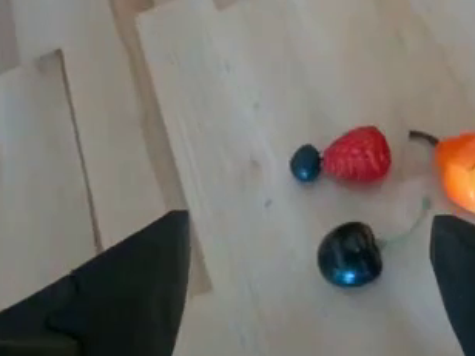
Q: What gripper opening do I need for the dark cherry in mm?
A: 24 mm
Q: i need the depth for the dark cherry
Use mm.
A: 187 mm
